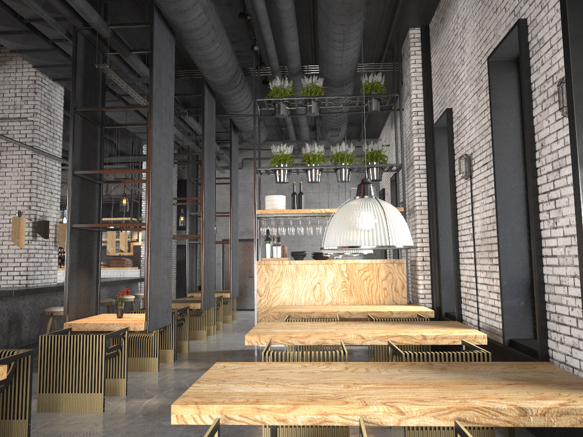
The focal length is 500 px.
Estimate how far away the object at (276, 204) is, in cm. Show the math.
Opposite edges: (265, 203), (285, 203)
Physical span: about 33.5 cm
Span in pixels = 285 - 265 = 20 px
Depth = focal length * physical span / span in pixels = 500 * 33.5 / 20 = 837.5 cm
